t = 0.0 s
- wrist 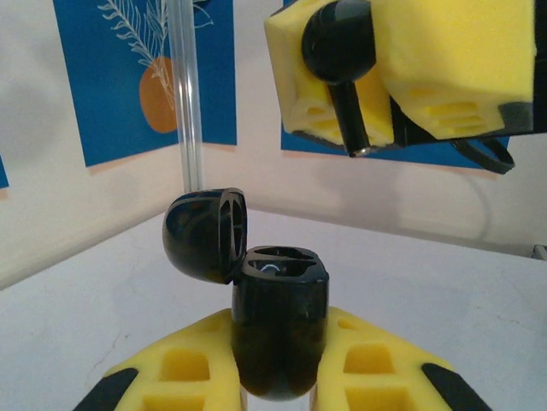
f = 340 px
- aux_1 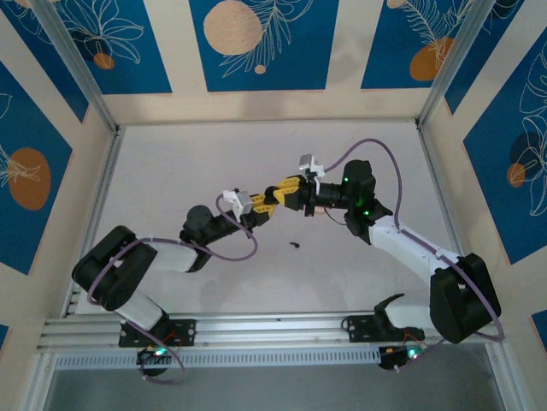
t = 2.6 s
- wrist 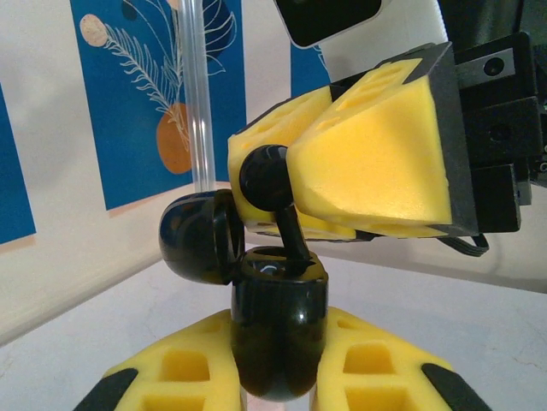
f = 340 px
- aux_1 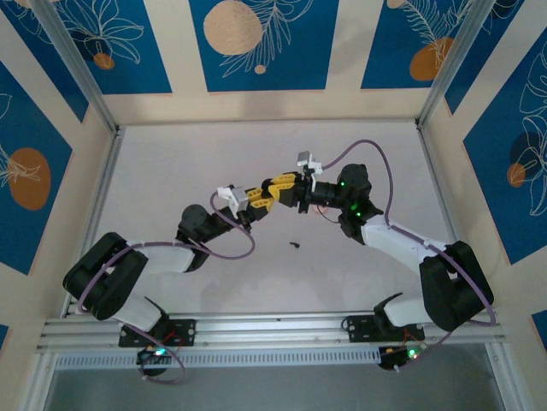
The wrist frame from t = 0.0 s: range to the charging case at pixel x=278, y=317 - 6.4 cm
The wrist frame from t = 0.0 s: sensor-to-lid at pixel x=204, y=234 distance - 7.0 cm
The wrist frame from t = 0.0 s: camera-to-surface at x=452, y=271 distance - 50.8 cm
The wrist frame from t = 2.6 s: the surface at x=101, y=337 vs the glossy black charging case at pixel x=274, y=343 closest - The glossy black charging case at pixel x=274, y=343
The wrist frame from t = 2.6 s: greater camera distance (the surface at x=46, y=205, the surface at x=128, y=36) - The surface at x=128, y=36
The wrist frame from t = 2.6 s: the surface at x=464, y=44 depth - 16.7 cm
